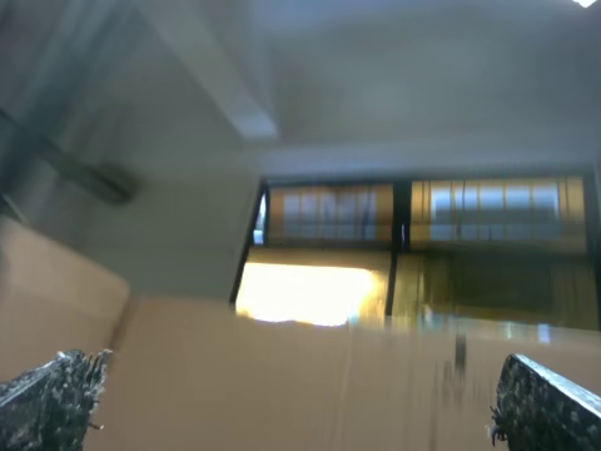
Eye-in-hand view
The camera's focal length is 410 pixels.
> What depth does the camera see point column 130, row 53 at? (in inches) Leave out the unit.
131.1
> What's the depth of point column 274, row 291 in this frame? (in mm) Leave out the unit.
3287
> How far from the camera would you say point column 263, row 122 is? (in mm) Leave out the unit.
3214
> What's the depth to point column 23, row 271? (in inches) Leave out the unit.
41.8
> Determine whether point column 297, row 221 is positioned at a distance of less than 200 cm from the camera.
no
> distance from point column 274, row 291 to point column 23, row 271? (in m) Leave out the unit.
2.322
